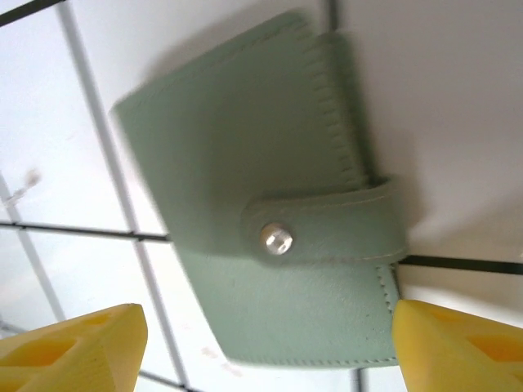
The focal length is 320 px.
Estimate the position of the metal snap with respect to the gripper's fingertips: three numbers x, y, z in centimetres, camera axes x right, y down, z forward.
0.3, -2.3, 0.3
